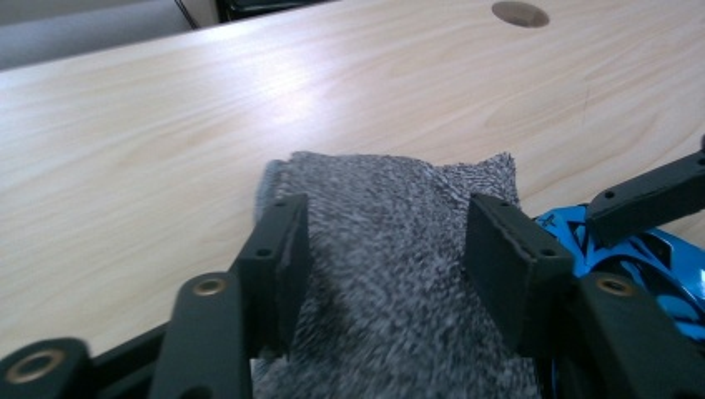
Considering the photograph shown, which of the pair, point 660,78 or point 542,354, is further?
point 660,78

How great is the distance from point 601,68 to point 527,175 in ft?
0.455

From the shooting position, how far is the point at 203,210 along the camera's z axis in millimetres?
161

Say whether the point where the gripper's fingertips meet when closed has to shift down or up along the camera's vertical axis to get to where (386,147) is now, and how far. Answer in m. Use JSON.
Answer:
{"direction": "up", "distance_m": 0.036}

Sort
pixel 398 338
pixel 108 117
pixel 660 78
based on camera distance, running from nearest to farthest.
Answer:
pixel 398 338 < pixel 108 117 < pixel 660 78

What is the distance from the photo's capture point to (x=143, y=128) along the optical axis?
0.625ft

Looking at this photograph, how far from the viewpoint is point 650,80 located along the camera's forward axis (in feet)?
0.829

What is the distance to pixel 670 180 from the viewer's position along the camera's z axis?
119 millimetres

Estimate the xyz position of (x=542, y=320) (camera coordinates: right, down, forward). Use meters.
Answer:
(0.039, 0.025, 0.074)

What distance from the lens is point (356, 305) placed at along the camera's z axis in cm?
10.7

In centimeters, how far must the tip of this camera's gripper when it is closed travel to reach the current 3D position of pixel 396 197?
3.7

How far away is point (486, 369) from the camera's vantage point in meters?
0.092

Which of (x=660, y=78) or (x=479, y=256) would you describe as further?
(x=660, y=78)

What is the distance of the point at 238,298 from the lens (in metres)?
0.064

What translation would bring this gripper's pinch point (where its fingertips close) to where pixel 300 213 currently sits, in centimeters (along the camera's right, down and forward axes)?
(-2.3, -0.4, -1.9)

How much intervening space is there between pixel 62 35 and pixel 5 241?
0.956 meters

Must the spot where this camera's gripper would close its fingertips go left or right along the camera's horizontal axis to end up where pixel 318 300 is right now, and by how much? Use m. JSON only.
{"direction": "left", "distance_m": 0.020}

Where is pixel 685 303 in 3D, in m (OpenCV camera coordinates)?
(0.097, 0.030, 0.104)

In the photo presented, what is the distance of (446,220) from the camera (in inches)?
5.43

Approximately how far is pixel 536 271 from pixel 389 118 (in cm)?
15.1

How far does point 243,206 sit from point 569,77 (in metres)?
0.234

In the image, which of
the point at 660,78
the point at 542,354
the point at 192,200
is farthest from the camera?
the point at 660,78

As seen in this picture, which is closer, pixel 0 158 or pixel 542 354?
pixel 542 354

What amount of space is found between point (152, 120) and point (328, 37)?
0.438 feet

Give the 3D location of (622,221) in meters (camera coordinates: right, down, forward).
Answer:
(0.095, 0.008, 0.126)

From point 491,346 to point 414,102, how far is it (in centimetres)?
15.8

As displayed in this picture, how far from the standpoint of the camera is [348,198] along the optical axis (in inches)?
5.87
